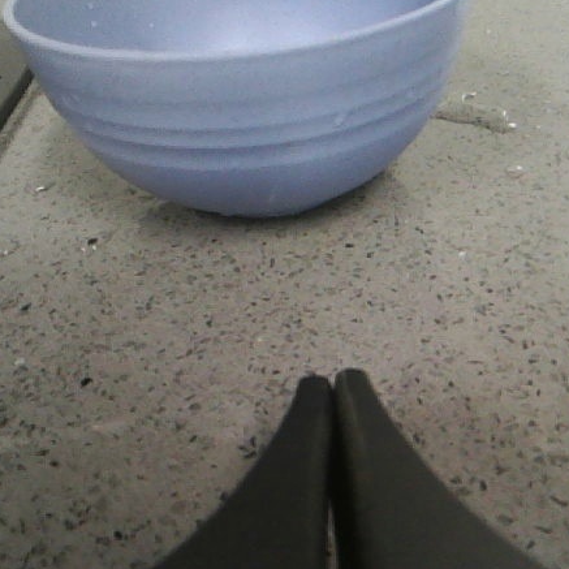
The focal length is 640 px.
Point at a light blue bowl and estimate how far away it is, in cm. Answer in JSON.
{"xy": [242, 78], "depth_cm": 15.5}
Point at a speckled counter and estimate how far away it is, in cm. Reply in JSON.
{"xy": [501, 379], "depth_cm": 16.3}
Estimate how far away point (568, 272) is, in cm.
19.4
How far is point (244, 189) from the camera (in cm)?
18.5
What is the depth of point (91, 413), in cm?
16.1
